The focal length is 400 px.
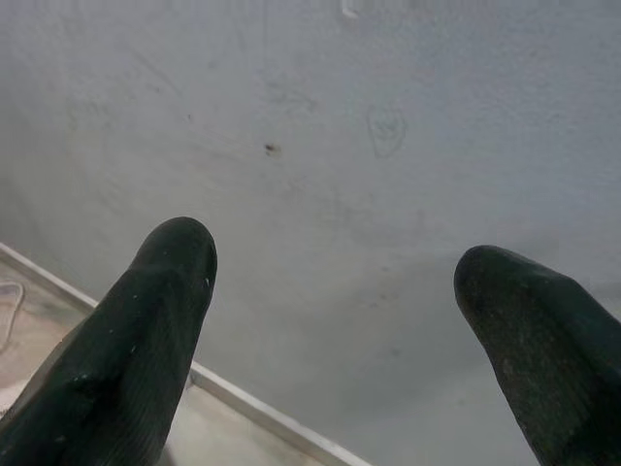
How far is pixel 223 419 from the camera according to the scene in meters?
0.799

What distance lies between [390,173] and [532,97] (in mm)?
109

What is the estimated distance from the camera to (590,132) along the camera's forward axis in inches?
9.12

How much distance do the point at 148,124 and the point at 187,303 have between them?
0.387 metres

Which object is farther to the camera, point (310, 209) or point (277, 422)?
point (277, 422)

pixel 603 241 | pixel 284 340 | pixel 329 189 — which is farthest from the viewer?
pixel 284 340

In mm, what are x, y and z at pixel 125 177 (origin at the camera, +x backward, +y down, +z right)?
(-490, -69, -236)

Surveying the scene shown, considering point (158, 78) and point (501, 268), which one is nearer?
point (501, 268)

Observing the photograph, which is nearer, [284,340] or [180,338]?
[180,338]

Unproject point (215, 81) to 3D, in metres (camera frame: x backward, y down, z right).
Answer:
(-0.336, -0.129, -0.085)

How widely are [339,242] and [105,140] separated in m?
0.308

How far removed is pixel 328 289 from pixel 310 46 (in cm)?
24.7

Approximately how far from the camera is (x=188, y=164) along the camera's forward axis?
41.9cm

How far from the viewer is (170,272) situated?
0.075 meters

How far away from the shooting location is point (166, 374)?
70mm

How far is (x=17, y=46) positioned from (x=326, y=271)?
1.397ft

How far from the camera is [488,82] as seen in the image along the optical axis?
239 mm

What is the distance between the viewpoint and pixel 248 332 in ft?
1.877

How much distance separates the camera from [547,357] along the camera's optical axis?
69mm

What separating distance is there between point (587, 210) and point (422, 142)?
116mm

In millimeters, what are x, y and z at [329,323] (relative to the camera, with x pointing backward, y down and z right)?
(-466, 107, 16)

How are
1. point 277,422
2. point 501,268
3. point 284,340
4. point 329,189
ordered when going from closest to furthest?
point 501,268
point 329,189
point 284,340
point 277,422

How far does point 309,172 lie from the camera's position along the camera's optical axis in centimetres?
34.8
